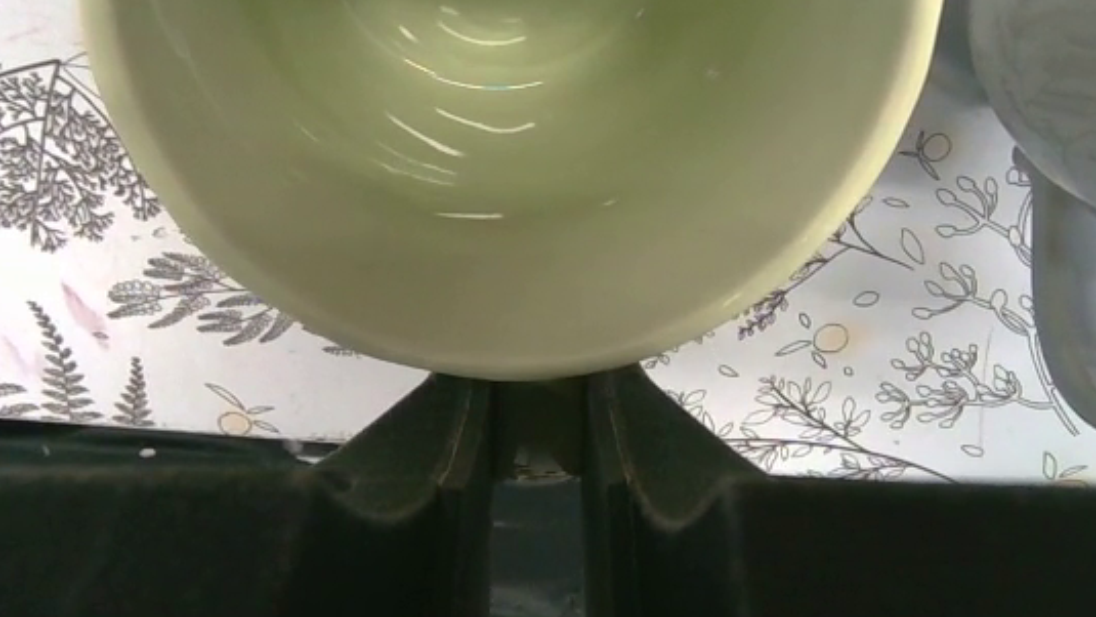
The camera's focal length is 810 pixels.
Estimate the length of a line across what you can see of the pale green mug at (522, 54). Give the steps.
Physical size ≈ 9.2 cm
Edge pixels: (91, 54), (929, 54)
Apparent size = 929 - 91 = 838 px
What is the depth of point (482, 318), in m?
0.11
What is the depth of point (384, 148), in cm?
13.2
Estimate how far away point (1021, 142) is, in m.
0.13
